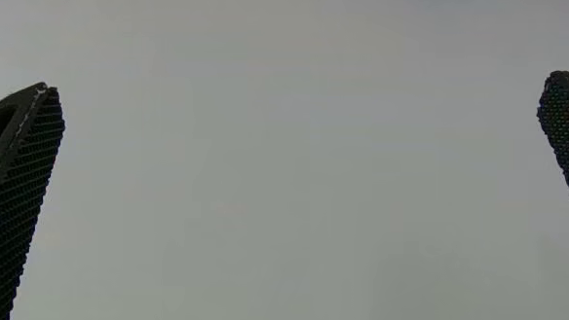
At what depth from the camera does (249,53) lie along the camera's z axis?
1.291 feet

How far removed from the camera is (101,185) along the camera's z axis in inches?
11.95

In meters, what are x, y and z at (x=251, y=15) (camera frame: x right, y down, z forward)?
(-0.023, -0.100, 0.430)

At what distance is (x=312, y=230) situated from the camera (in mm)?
285

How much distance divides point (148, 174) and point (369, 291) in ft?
0.40

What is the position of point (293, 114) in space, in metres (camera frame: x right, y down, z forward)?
(0.005, -0.025, 0.348)

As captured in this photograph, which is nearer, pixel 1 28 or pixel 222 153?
pixel 222 153

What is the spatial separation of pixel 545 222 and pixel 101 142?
0.715 feet

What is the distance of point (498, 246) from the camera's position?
0.917ft

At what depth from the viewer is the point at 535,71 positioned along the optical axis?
1.252 ft

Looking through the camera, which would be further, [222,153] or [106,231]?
[222,153]

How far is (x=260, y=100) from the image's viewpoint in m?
0.36

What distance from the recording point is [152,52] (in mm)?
393

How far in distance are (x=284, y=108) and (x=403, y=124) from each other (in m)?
0.07

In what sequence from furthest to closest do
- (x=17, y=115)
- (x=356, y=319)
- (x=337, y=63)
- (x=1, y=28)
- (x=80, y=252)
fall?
(x=1, y=28) → (x=337, y=63) → (x=80, y=252) → (x=356, y=319) → (x=17, y=115)

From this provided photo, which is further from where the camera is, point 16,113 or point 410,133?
point 410,133

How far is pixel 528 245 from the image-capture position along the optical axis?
28.0cm

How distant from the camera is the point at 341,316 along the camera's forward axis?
0.825 ft

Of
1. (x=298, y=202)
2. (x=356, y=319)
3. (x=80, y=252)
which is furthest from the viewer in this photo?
(x=298, y=202)

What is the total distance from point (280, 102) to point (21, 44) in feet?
0.59

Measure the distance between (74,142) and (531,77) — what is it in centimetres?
26.2

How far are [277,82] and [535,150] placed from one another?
0.471 feet

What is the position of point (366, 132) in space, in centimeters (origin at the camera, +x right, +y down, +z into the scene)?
(4.3, -1.5, 33.7)
